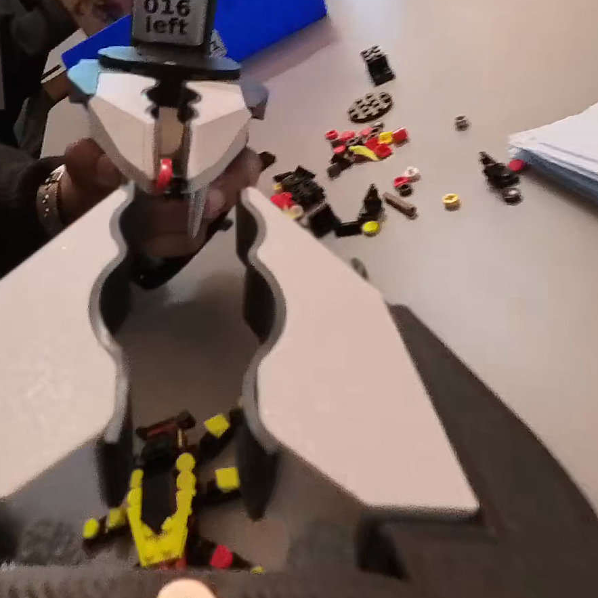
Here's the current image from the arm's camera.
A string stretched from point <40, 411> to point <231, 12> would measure 55.6 centimetres.
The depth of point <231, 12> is 53.0 centimetres.
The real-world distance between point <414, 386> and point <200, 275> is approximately 28.0 centimetres.
